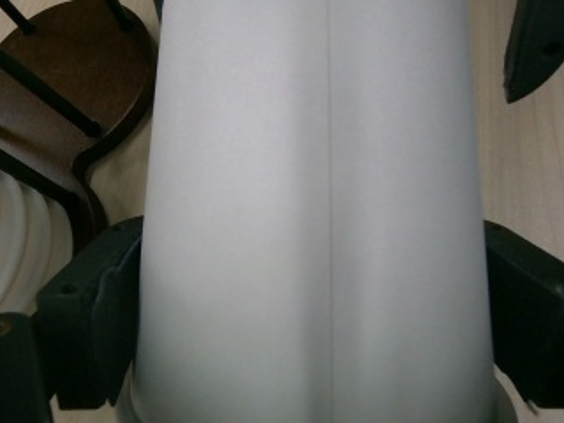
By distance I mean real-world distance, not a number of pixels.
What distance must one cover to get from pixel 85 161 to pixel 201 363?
0.519ft

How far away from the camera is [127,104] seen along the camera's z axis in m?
0.18

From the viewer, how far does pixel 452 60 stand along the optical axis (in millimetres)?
67

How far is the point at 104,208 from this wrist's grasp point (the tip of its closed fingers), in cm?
11.3

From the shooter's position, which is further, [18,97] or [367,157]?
[18,97]

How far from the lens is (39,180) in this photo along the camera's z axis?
0.491 feet

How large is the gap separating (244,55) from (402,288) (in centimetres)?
4.4

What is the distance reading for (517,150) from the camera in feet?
0.52

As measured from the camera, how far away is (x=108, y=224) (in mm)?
177

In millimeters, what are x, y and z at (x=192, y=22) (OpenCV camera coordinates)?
(-15, -32, 63)

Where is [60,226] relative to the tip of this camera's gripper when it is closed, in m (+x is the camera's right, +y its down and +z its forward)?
(-0.099, 0.000, 0.045)

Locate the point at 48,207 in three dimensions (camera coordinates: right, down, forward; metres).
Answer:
(-0.098, -0.002, 0.155)

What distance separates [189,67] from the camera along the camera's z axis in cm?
6.3

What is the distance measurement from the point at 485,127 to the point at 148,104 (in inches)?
6.26

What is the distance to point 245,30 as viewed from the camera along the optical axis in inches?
2.36

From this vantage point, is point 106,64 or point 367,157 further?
point 106,64

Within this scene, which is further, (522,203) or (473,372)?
(522,203)

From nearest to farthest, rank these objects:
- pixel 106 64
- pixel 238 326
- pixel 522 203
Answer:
pixel 238 326, pixel 522 203, pixel 106 64

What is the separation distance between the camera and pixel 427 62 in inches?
2.50

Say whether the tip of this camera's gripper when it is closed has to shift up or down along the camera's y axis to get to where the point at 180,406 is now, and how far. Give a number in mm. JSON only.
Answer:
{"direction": "down", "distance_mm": 25}

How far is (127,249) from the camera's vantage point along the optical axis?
0.07 metres

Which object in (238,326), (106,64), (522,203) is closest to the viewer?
(238,326)

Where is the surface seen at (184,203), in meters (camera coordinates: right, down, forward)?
(-0.016, -0.001, 0.062)

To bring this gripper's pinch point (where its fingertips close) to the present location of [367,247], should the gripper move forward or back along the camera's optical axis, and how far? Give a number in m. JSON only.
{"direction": "back", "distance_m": 0.054}

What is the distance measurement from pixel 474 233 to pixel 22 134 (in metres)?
0.21

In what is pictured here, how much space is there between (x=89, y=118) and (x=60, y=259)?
6.8 centimetres

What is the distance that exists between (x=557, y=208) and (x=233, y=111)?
146 millimetres
